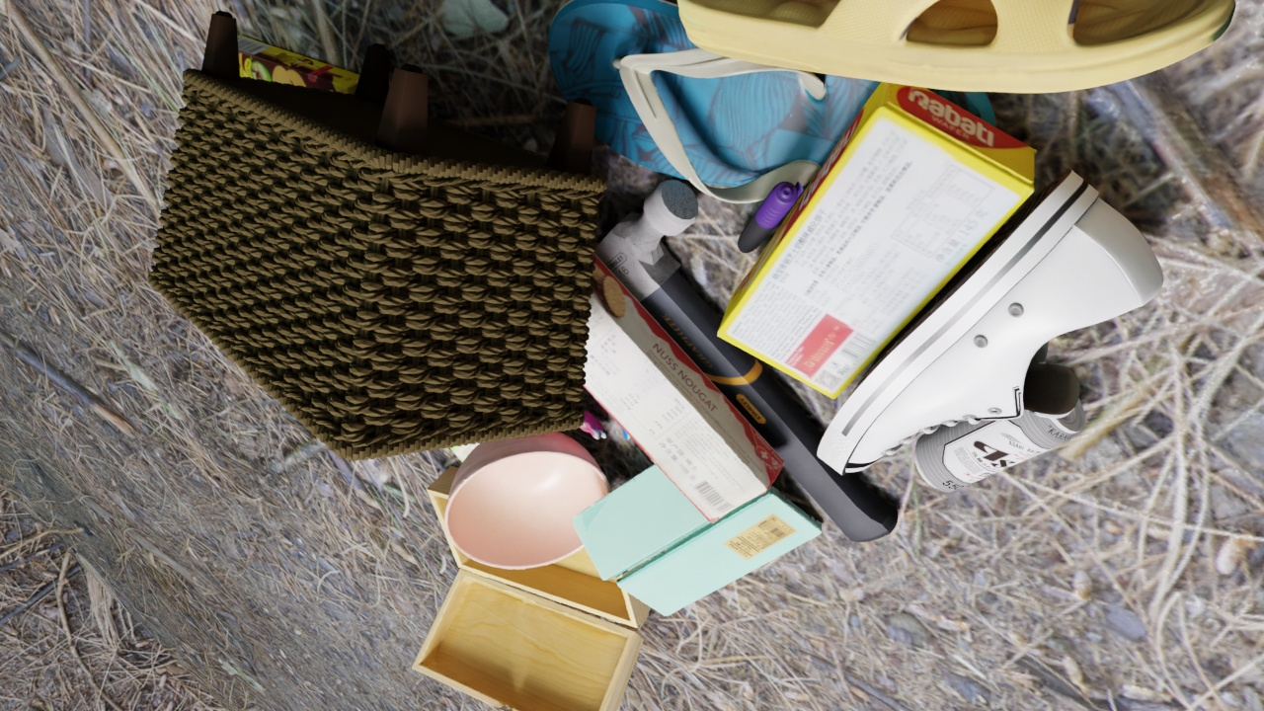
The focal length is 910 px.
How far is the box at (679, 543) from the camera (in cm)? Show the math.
Edges: (607, 579), (774, 491)
True span parallel to the image plane ~ 16.2 cm
Span in the image = sqrt((774 - 607)**2 + (579 - 491)**2) = 189 px
Distance = focal length * true span / span in the image = 910 * 16.2 / 189 = 78.0 cm
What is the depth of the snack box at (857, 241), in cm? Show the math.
Edges: (974, 114), (786, 374)
True span parallel to the image plane ~ 18.9 cm
Span in the image = sqrt((974 - 786)**2 + (374 - 114)**2) = 321 px
Distance = focal length * true span / span in the image = 910 * 18.9 / 321 = 53.6 cm
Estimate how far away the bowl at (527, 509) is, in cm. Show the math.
Edges: (449, 492), (607, 492)
True span parallel to the image plane ~ 14.8 cm
Span in the image = 607 - 449 = 158 px
Distance = focal length * true span / span in the image = 910 * 14.8 / 158 = 85.2 cm
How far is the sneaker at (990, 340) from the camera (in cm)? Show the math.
Edges: (1108, 203), (842, 473)
True span parallel to the image plane ~ 22.6 cm
Span in the image = sqrt((1108 - 842)**2 + (473 - 203)**2) = 379 px
Distance = focal length * true span / span in the image = 910 * 22.6 / 379 = 54.3 cm
